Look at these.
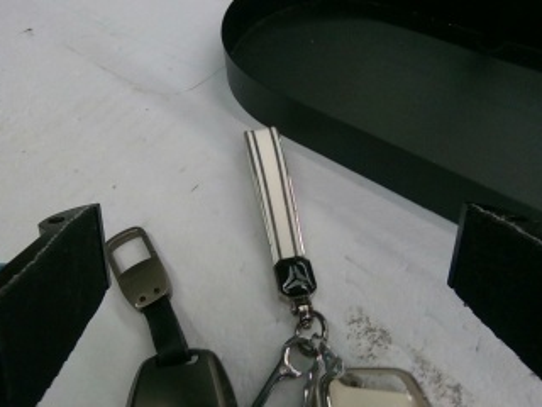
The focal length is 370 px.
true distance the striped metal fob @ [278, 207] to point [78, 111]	0.148 m
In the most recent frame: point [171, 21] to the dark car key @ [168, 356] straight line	0.251 m
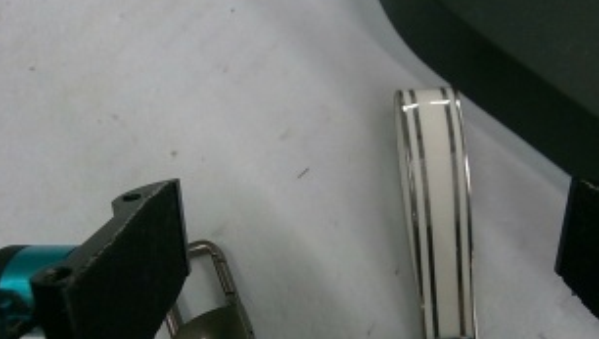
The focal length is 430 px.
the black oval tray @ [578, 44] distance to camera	0.144 m
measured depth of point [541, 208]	0.126 m
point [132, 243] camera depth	0.078 m
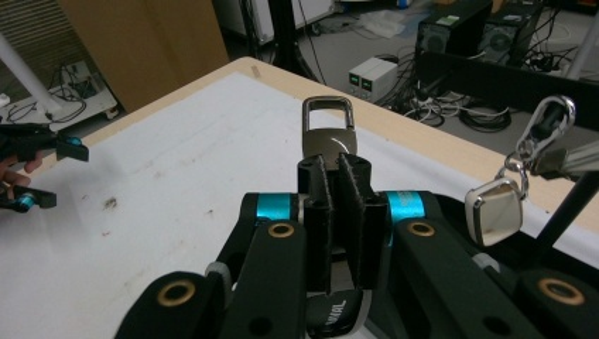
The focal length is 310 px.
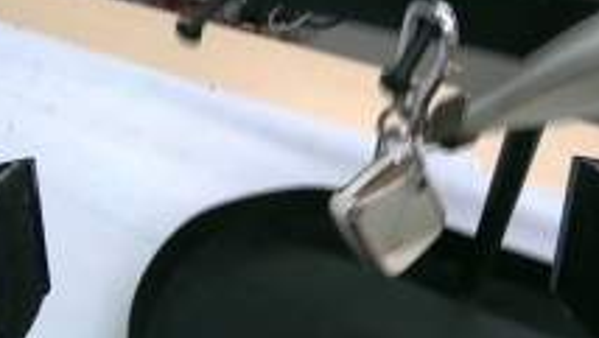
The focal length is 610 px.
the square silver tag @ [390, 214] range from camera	0.242 m
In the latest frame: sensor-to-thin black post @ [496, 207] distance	0.255 m
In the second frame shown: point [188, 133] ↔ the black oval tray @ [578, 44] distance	0.139 m
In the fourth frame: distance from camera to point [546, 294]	0.316 m
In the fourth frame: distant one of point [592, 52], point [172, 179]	Point [172, 179]
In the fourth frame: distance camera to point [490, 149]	0.399 m
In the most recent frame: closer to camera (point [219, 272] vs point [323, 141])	Point [219, 272]
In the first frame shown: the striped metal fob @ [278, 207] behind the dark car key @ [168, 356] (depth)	0.047 m
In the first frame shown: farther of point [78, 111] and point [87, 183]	Point [78, 111]
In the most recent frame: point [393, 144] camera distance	0.220 m
